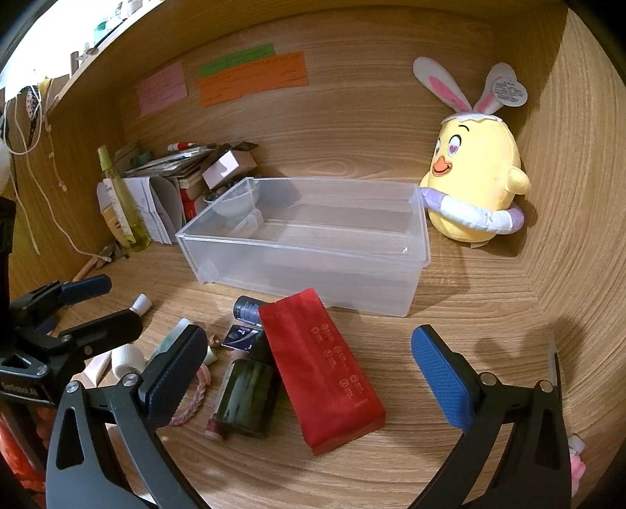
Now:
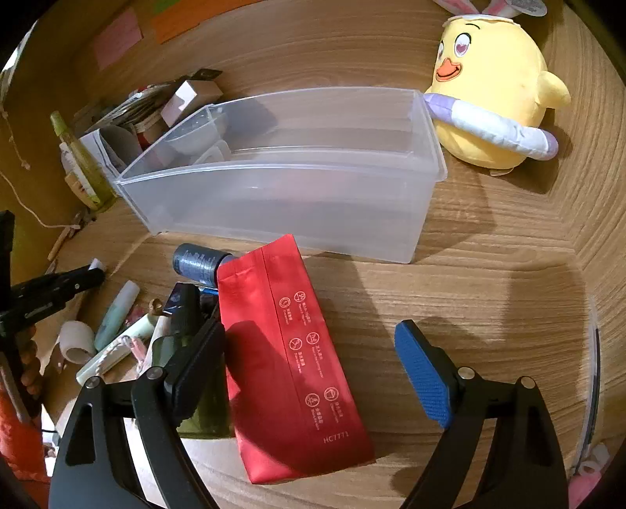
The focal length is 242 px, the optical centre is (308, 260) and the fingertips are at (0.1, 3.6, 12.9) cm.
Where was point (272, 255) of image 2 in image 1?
[300, 301]
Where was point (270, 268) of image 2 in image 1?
[300, 309]
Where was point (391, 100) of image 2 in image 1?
[396, 191]
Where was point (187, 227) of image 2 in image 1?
[232, 281]
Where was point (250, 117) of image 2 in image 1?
[279, 190]
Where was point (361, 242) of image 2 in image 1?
[369, 302]
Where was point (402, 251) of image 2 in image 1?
[399, 309]
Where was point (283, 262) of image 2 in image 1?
[310, 306]
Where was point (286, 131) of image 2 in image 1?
[308, 207]
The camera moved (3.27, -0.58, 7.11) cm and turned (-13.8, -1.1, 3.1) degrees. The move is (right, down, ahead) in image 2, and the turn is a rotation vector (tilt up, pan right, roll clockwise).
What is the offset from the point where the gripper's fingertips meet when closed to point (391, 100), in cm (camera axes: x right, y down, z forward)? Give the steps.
In image 1: (396, 191)
Lens distortion: too large to triangulate
Estimated depth ≈ 19.0 cm
Right of the camera ≈ 8.2 cm
Down from the camera ≈ -15.8 cm
Offset = (right, down, depth) - fingertips = (8.2, -15.8, 19.0) - (0.1, 3.6, 12.9) = (8.1, -19.4, 6.1) cm
Between the fingers? no
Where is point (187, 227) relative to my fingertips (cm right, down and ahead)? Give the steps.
In image 1: (232, 281)
Lens distortion: too large to triangulate
Estimated depth ≈ 20.0 cm
Right of the camera ≈ -10.9 cm
Down from the camera ≈ -3.0 cm
Offset = (right, down, depth) - fingertips = (-10.9, -3.0, 20.0) - (0.1, 3.6, 12.9) = (-11.0, -6.6, 7.1) cm
Between the fingers? no
